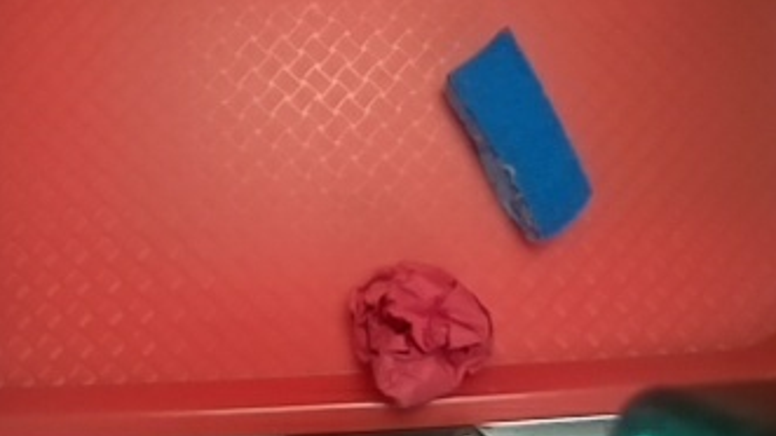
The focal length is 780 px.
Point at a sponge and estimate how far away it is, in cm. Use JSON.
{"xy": [519, 130], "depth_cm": 28.1}
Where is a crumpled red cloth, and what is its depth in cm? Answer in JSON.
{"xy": [418, 336], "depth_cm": 26.1}
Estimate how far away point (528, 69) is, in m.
0.28
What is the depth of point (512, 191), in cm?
28.2
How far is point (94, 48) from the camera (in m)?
0.29
